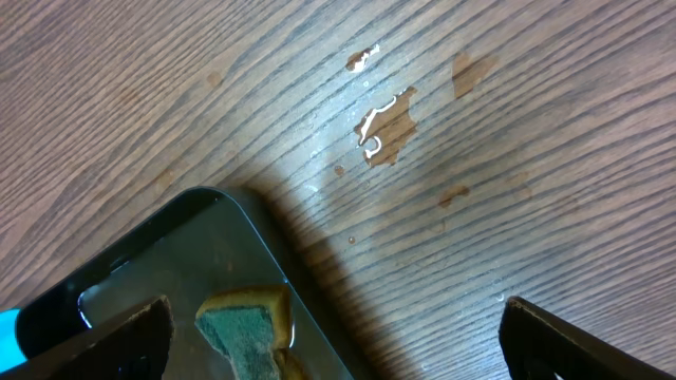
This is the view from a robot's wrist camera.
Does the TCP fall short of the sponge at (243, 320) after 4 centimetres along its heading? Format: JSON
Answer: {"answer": true}
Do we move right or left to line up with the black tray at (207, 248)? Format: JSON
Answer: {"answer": "left"}
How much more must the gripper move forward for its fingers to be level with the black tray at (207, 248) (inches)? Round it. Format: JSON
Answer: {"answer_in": 4}
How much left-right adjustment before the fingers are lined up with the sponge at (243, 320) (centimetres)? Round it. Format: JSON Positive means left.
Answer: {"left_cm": 5}
